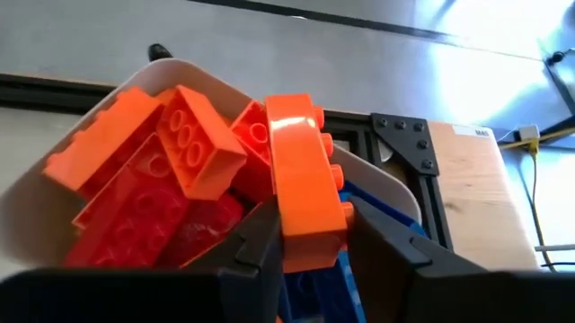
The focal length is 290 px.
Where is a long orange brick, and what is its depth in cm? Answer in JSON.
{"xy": [305, 183], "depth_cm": 10.3}
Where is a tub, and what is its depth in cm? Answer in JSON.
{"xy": [54, 187], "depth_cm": 15.5}
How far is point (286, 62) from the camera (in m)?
1.463
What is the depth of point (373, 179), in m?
0.190
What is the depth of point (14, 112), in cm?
23.8
